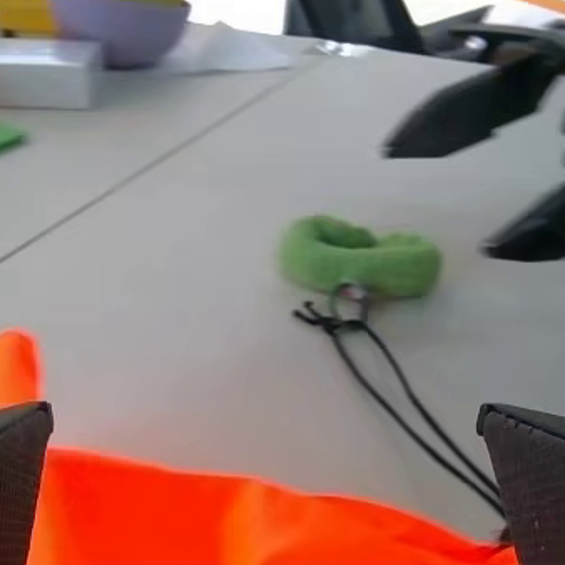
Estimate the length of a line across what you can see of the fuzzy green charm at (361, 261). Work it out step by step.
Real size ≈ 7.4 cm
Endpoints: (281, 244), (436, 277)
Size in the image = √((436 − 281)² + (277 − 244)²) = 158 px
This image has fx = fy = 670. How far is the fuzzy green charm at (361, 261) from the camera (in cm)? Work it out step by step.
Distance from the camera = focal length × real size ÷ size in the image = 670 × 7.4 ÷ 158 = 31.4 cm
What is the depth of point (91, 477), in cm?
19.5
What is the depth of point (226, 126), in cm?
48.1
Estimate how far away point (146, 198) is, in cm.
38.9
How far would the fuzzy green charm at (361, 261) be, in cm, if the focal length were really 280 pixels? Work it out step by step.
Distance from the camera = focal length × real size ÷ size in the image = 280 × 7.4 ÷ 158 = 13.1 cm
